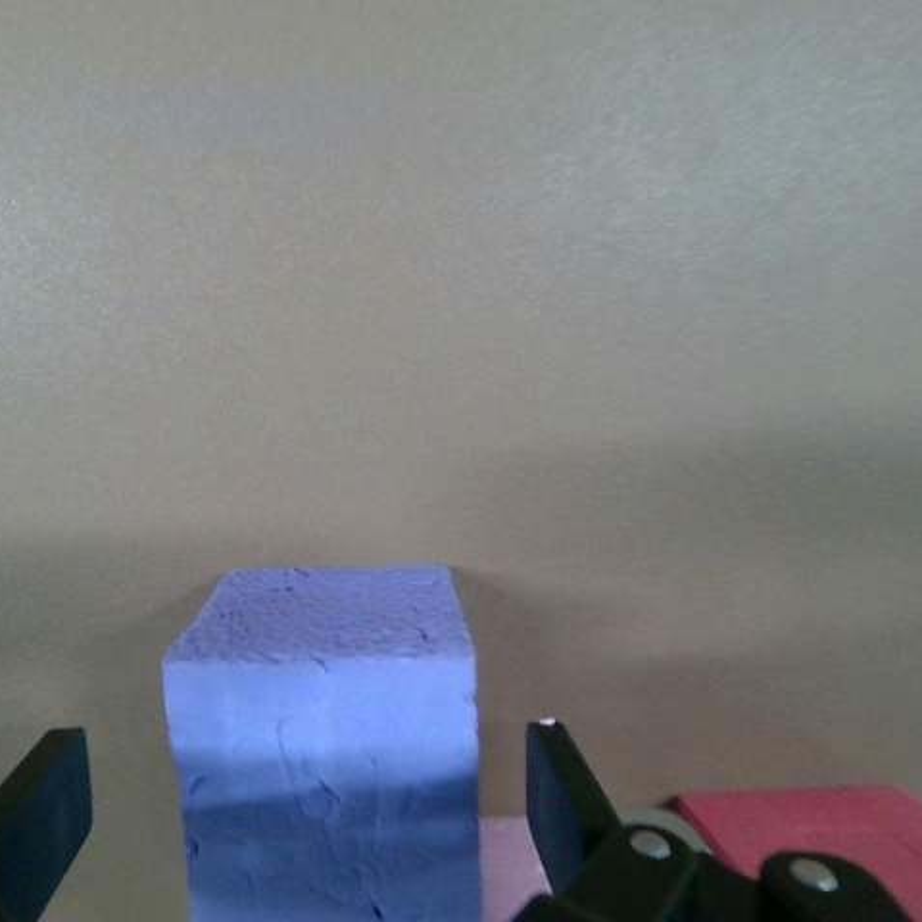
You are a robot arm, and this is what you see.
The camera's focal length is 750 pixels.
Would the purple block at (319, 686) have to move leftward in the image to sit directly above or below the pink block at (878, 826)?
=> No
Which side of the purple block at (319, 686) would I tap, right or left as seen in the image, to move it closer to the pink block at (878, 826)?
=> Left
If you scatter-plot the objects' pixel coordinates on matplotlib's default y-up axes without inverting them, which of the pink block at (878, 826) or the purple block at (319, 686) is plotted lower?
=> The purple block
